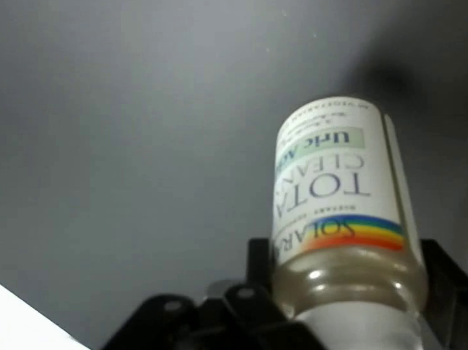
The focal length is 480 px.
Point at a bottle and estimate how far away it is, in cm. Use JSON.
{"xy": [349, 275], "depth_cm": 13.6}
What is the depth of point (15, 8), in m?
0.290
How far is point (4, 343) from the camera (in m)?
0.466
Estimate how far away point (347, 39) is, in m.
0.261
